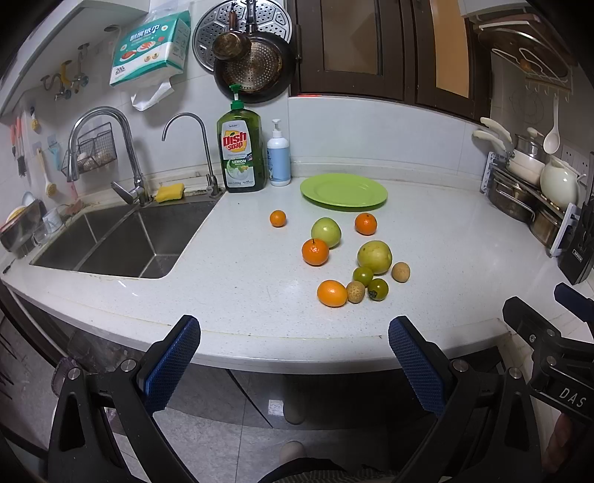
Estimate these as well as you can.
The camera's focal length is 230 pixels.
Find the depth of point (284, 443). 0.712 metres
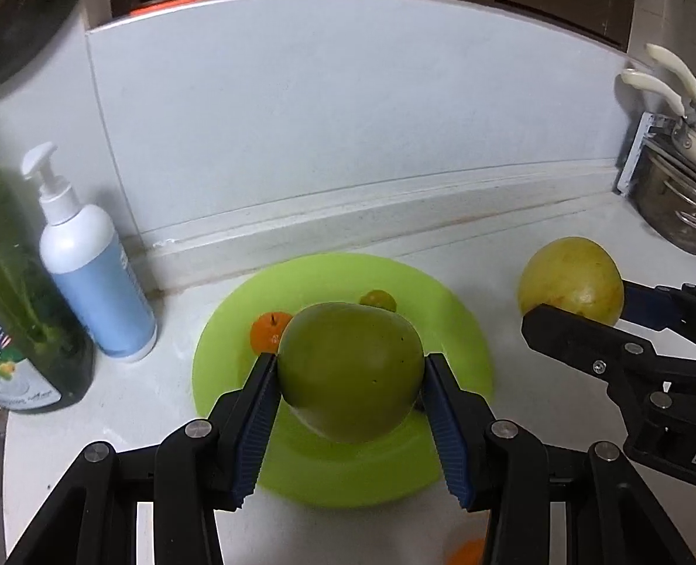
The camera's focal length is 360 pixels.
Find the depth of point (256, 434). 0.087 metres
